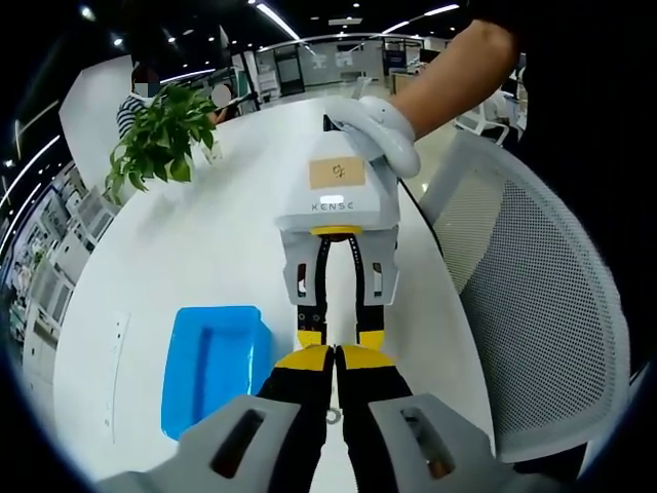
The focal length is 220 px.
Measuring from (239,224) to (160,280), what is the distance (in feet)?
0.668

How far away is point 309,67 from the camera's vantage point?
14.178 ft

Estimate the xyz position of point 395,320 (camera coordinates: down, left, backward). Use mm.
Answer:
(86, -73, -235)

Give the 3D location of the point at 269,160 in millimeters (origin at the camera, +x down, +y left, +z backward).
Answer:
(-255, 188, -584)

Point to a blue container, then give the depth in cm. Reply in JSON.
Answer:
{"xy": [210, 359], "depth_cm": 21.8}

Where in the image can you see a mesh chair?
[534,309]

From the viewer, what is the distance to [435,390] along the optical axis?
171 millimetres

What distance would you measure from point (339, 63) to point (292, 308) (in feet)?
21.063

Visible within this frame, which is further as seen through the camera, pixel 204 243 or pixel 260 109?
pixel 260 109

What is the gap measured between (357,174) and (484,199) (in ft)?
0.865

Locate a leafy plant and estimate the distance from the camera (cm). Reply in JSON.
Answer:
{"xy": [159, 144], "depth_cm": 33.1}

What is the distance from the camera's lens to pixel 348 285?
0.277m

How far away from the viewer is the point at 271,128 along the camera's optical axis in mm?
853

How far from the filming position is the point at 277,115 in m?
1.067

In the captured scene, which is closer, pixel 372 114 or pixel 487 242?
pixel 372 114

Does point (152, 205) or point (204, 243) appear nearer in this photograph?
point (204, 243)

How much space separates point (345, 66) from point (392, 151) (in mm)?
6433

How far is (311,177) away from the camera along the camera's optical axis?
3.76 inches

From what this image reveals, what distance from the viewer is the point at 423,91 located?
0.553 feet

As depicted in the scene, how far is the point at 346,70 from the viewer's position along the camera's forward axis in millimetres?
4427
